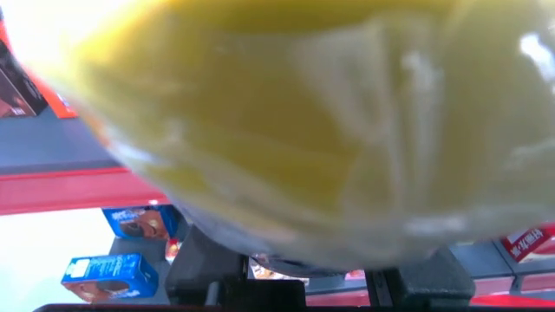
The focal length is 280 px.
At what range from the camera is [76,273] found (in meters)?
0.487

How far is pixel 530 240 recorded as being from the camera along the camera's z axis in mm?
546

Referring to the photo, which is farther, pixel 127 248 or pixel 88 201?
pixel 127 248

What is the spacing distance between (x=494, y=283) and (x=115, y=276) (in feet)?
2.345

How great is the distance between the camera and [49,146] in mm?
292

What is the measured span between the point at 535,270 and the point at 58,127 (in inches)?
32.94

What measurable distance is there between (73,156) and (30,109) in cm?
8.2

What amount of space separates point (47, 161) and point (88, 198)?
0.052 m

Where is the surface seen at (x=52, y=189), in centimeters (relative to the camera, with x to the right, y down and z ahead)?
(-22.7, 3.0, 28.4)

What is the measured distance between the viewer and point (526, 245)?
0.553 meters

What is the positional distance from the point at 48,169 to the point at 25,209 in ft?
0.170

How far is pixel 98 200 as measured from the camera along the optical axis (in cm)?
29.2

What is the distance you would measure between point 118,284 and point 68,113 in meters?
0.326

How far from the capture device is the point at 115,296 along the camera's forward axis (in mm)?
514

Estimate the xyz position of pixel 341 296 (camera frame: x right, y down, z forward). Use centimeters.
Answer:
(11.4, 24.3, 50.2)

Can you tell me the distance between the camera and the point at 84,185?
0.286m

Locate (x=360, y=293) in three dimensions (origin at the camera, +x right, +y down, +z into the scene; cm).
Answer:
(15.0, 24.1, 50.9)

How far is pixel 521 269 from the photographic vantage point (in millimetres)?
563

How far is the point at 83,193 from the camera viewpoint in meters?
0.289
